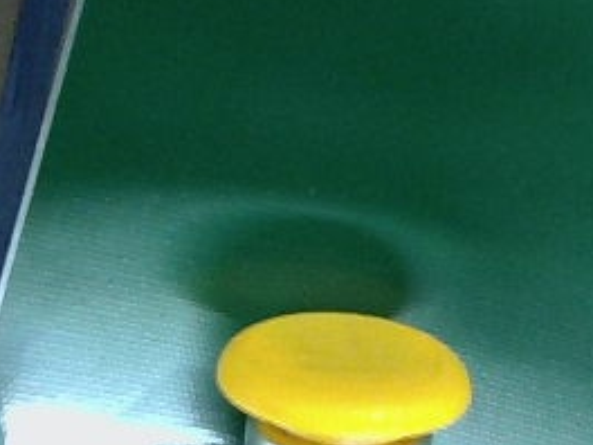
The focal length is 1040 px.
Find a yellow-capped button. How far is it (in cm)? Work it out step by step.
Position in the image: (333, 378)
Edges: (219, 380), (468, 380)
Span in the image = 468 − 219 = 249 px
Physical span ≈ 3.9 cm
Depth = focal length × physical span / span in the image = 1040 × 3.9 / 249 = 16.3 cm
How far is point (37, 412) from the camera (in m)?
0.173
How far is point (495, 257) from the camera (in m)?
0.178
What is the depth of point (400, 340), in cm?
16.9
